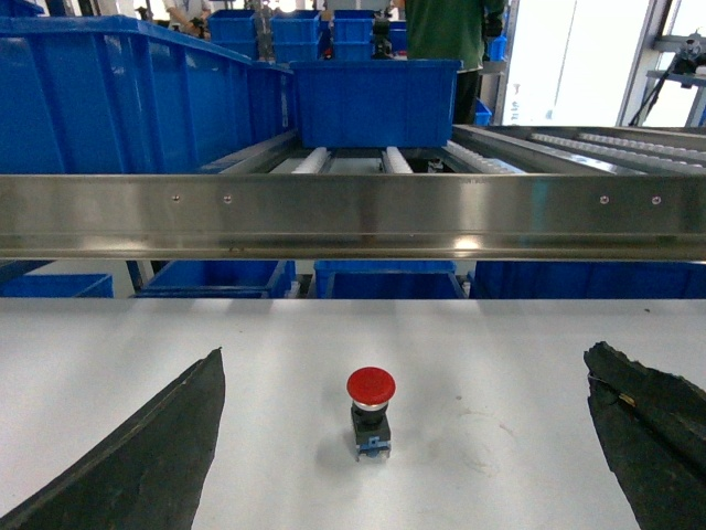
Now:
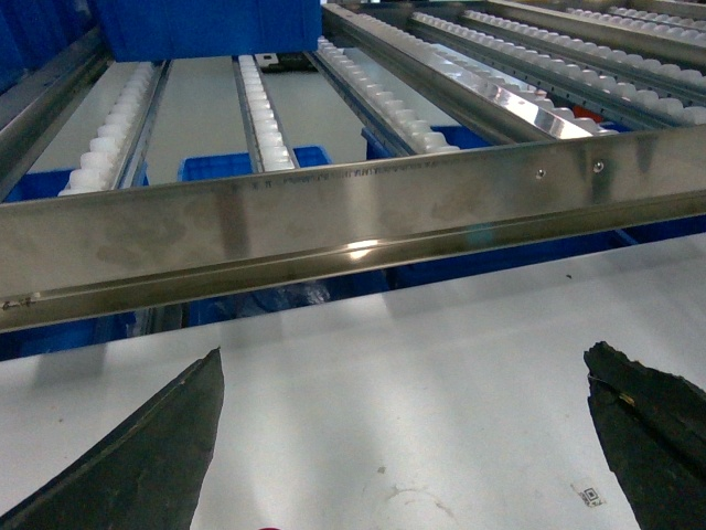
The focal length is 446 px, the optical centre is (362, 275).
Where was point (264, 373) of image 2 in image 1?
[378, 330]
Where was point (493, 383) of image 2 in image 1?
[562, 365]
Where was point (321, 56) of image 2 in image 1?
[448, 150]
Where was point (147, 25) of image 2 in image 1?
[328, 124]
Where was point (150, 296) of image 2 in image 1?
[316, 252]
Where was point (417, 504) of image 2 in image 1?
[484, 422]
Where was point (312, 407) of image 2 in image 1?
[411, 354]
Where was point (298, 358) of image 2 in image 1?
[405, 326]
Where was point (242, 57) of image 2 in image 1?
[389, 147]
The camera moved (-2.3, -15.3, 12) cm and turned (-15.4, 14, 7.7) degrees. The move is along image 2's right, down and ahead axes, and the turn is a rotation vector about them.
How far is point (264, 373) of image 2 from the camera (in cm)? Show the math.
In image 1: (378, 330)
Lens distortion: small
Without the rotation = (378, 330) rotated by (15.4, -14, -7.7) degrees = (266, 214)
Disparity in y = 214 − 373 = -159 px
Pixels from centre = 214 − 275 = -61 px
Depth = (focal length × move down − pixels from centre × move ahead) ÷ disparity = (446 × (-15.3) − (-61) × 12) ÷ (-159) = (-6823.8 − (-732)) ÷ (-159) = -6091.8 ÷ (-159) = 38.3 cm
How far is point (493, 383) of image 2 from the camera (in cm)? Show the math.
In image 1: (562, 365)
Lens distortion: small
Without the rotation = (562, 365) rotated by (15.4, -14, -7.7) degrees = (442, 223)
Disparity in y = 223 − 383 = -160 px
Pixels from centre = 223 − 275 = -52 px
Depth = (focal length × move down − pixels from centre × move ahead) ÷ disparity = (446 × (-15.3) − (-52) × 12) ÷ (-160) = (-6823.8 − (-624)) ÷ (-160) = -6199.8 ÷ (-160) = 38.7 cm
